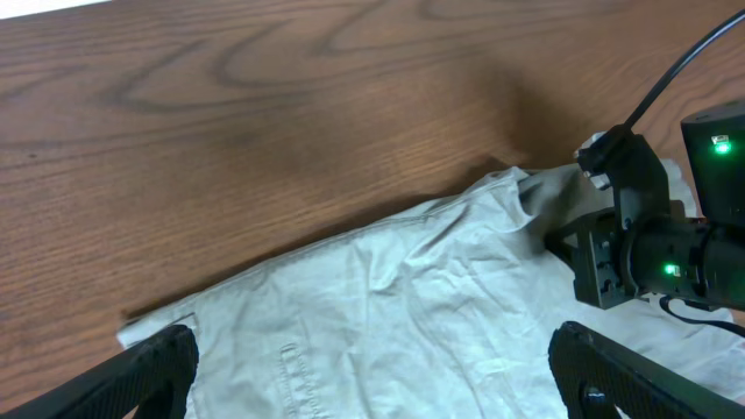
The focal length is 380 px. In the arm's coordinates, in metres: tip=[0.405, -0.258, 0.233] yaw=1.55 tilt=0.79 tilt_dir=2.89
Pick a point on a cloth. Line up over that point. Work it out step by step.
Cloth: at (391, 324)
Going straight down, the gripper lands at: (310, 334)
Gap right in the image ~ 0.067 m
Gap up in the image ~ 0.009 m
Image right, in the arm's axes = (cos(yaw), sin(yaw)) = (cos(1.55), sin(1.55)) = (0.021, 1.000)
Image up, in the arm's axes = (-sin(yaw), cos(yaw)) = (-1.000, 0.021)
Move = gap right * image right + gap up * image up = 0.067 * (0.021, 1.000) + 0.009 * (-1.000, 0.021) = (-0.008, 0.067) m
New position = tip + move = (0.405, -0.258) + (-0.008, 0.067) = (0.397, -0.191) m
Length of the move = sqrt((-0.008)**2 + 0.067**2) = 0.067 m
Lined up before the move (within 0.02 m)? 0.067 >= 0.02, so no
